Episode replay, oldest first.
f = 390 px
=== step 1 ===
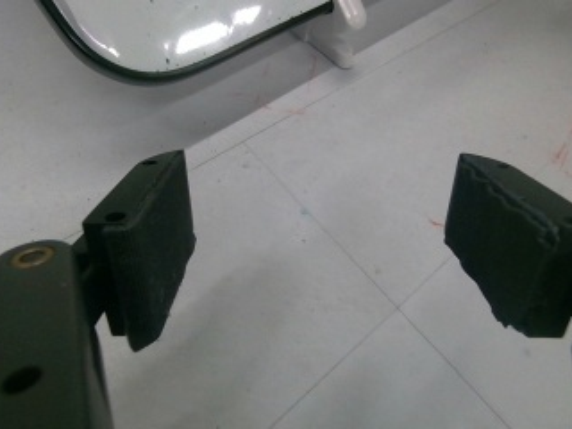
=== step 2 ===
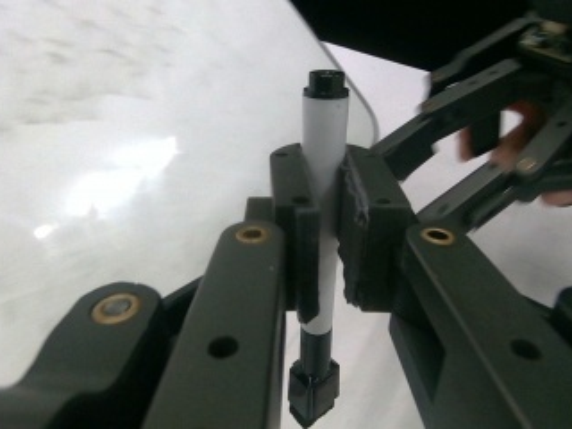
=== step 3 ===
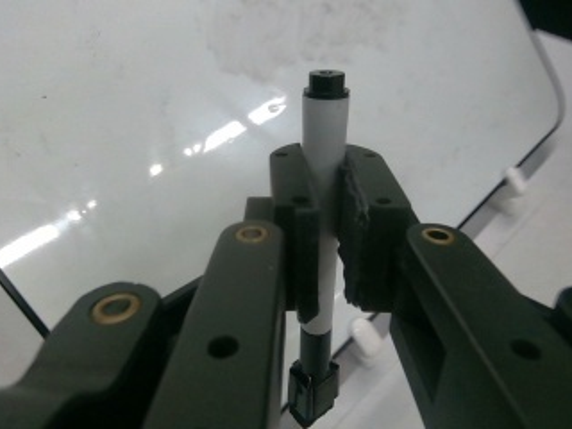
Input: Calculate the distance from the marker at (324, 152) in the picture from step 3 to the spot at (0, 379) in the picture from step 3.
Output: roughly 24.7 centimetres
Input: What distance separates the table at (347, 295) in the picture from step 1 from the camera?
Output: roughly 13.8 centimetres
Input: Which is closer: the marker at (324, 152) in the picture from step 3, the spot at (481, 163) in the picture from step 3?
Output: the marker at (324, 152) in the picture from step 3
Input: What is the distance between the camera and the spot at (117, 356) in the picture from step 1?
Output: roughly 12.1 centimetres
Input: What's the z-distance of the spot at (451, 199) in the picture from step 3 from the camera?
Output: roughly 25.2 centimetres
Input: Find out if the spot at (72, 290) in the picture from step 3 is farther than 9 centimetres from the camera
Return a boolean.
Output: true
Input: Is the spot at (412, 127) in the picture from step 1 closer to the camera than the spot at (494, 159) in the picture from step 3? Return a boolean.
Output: true
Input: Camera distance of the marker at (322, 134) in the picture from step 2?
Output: roughly 10.1 centimetres
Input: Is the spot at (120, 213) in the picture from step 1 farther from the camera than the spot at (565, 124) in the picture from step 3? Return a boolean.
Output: false
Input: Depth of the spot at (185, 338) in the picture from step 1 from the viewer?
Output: roughly 12.6 centimetres
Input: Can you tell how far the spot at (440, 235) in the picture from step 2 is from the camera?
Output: roughly 8.0 centimetres
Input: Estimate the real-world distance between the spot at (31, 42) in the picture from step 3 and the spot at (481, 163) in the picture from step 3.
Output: roughly 26.9 centimetres
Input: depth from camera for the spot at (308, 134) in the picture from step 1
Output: roughly 17.4 centimetres
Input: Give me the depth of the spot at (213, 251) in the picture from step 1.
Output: roughly 14.2 centimetres
